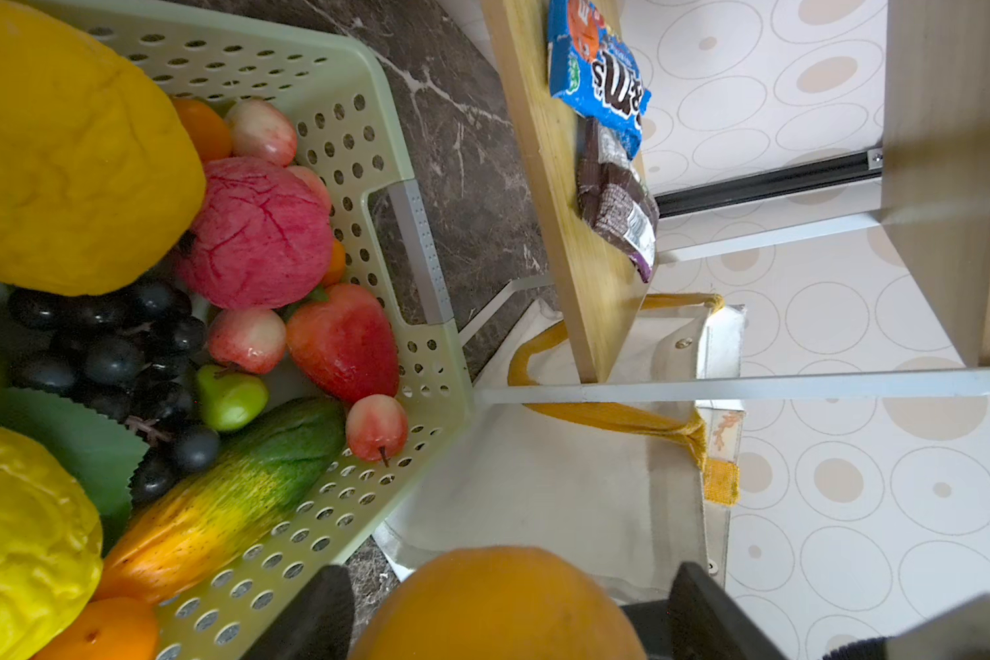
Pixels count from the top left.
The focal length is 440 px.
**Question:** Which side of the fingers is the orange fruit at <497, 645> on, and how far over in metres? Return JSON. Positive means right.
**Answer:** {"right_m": -0.001}

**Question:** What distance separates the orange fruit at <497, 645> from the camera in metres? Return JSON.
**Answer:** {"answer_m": 0.065}

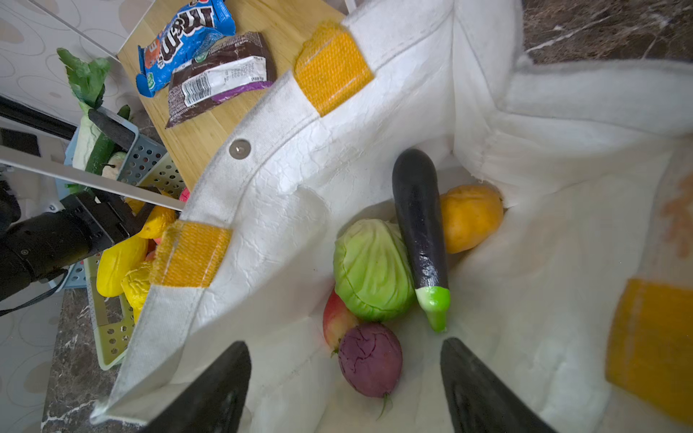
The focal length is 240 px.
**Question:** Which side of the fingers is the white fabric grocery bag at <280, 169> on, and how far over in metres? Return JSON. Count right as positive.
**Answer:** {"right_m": -0.047}

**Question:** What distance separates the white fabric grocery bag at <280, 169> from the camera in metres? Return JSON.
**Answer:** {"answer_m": 0.182}

